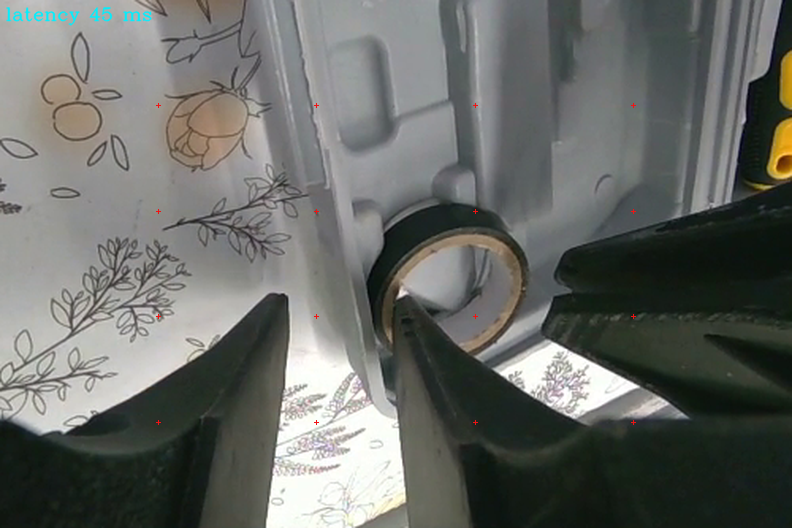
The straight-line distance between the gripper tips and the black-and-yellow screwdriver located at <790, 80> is 16cm.
